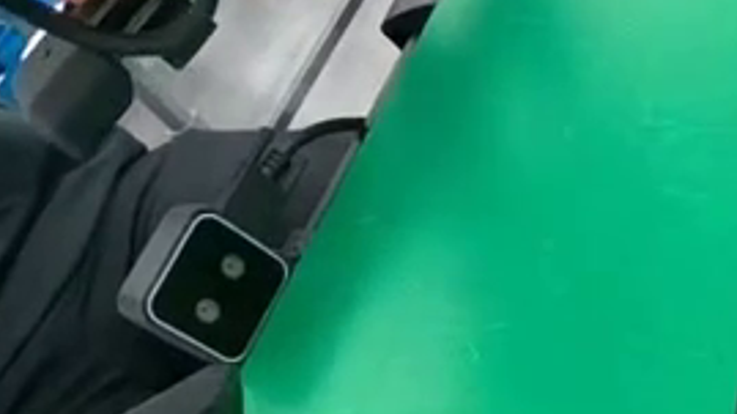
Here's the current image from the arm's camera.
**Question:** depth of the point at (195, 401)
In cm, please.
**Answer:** 9.2 cm.

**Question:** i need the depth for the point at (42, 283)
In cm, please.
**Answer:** 59.1 cm.

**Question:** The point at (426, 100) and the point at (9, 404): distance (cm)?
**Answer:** 38.9 cm.

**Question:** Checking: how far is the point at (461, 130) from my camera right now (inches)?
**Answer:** 11.8 in.

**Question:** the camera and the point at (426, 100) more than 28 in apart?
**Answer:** No.

